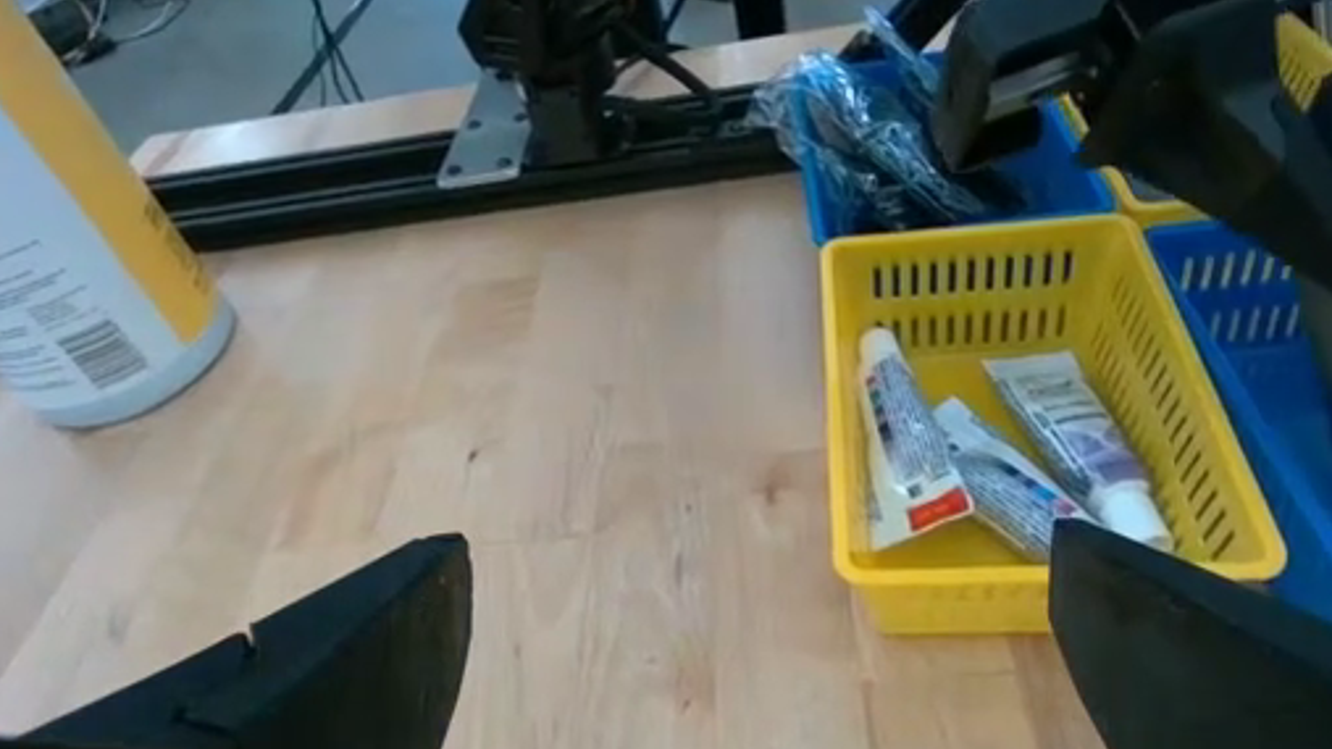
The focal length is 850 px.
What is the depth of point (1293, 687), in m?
0.067
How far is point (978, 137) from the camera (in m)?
0.241
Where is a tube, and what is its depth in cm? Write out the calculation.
Pixel: (1041, 382)
Edge pixels: (1053, 471), (1118, 431)
Size in pixels = sqrt((1118 - 1053)**2 + (471 - 431)**2) = 76 px
Real size ~ 2.7 cm
Distance from the camera = focal length * real size / size in pixels = 850 * 2.7 / 76 = 30.2 cm
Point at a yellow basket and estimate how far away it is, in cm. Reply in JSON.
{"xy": [1028, 287], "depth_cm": 32.5}
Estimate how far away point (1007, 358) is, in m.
0.335
